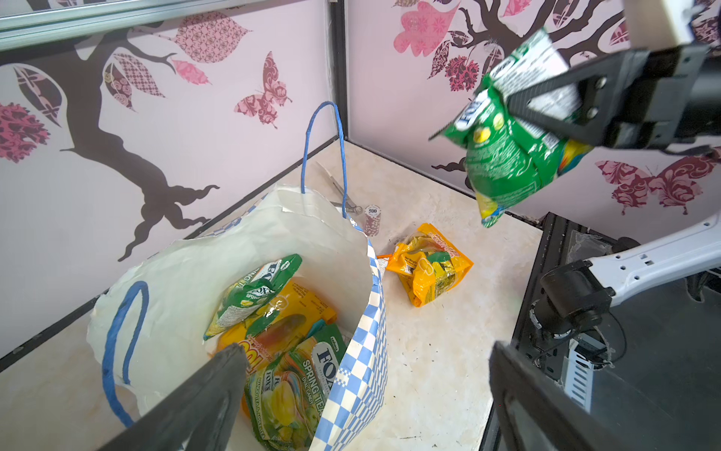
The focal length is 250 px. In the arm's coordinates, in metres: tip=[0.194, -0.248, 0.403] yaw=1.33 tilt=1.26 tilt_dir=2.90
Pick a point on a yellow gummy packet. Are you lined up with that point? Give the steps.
Yellow gummy packet: at (426, 260)
Spot straight below the gripper: below the picture
Offset right in the picture ~ 0.125 m
Offset up in the picture ~ 0.261 m
Picture right, in the arm's axes = (cos(yaw), sin(yaw)) = (cos(1.33), sin(1.33)) = (0.238, 0.971)
Picture up, in the arm's axes = (-sin(yaw), cos(yaw)) = (-0.971, 0.238)
Move = offset right * picture right + offset up * picture up = 0.125 * (0.238, 0.971) + 0.261 * (-0.971, 0.238) = (-0.224, 0.183) m
Target = tip + move = (0.194, -0.248) + (-0.224, 0.183) = (-0.030, -0.065) m
Length of the move = sqrt((-0.224)**2 + 0.183**2) = 0.289 m
Lined up (within 0.02 m)? 0.289 >= 0.02, so no
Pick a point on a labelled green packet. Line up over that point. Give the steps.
Labelled green packet: at (256, 288)
Spot straight below the gripper: below the picture
Offset right in the picture ~ -0.156 m
Offset up in the picture ~ 0.160 m
Picture right, in the arm's axes = (cos(yaw), sin(yaw)) = (cos(1.33), sin(1.33)) = (0.238, 0.971)
Picture up, in the arm's axes = (-sin(yaw), cos(yaw)) = (-0.971, 0.238)
Move = offset right * picture right + offset up * picture up = -0.156 * (0.238, 0.971) + 0.160 * (-0.971, 0.238) = (-0.192, -0.113) m
Target = tip + move = (0.194, -0.248) + (-0.192, -0.113) = (0.002, -0.361) m
Length of the move = sqrt((-0.192)**2 + (-0.113)**2) = 0.223 m
Lined up already (within 0.02 m)? 0.223 >= 0.02, so no
